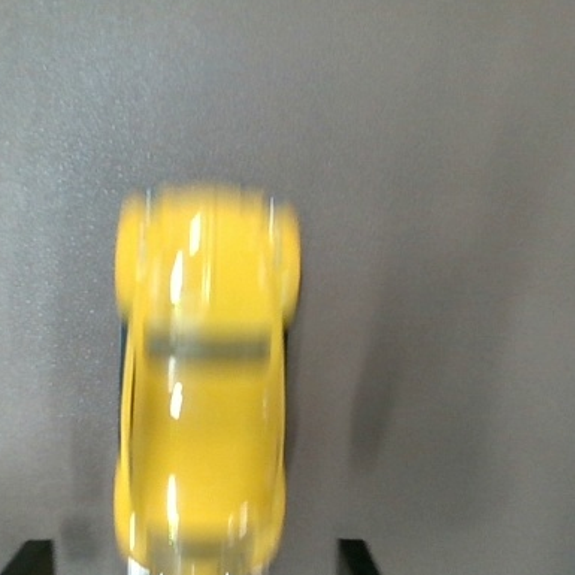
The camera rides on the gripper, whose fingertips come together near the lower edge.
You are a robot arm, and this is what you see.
how much do we shift the wrist sideways to center the fingers on the yellow beetle car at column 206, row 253
Answer in centimetres.
0.5 centimeters right
What vertical offset, in the gripper frame, lies between the yellow beetle car and the gripper's approach axis?
A: 8.4 centimeters up
B: 8.4 centimeters down
A
